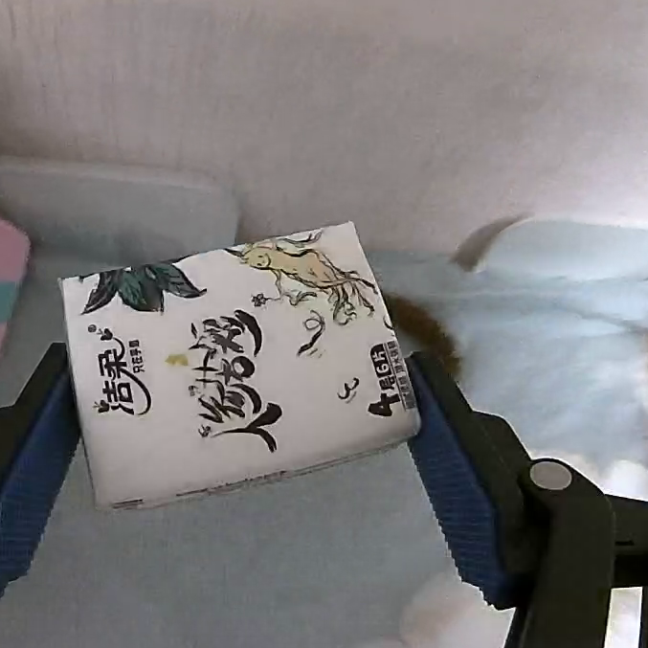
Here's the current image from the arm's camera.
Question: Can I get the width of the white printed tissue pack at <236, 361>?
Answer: 2.3 in

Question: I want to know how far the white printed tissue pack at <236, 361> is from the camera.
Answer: 4.1 in

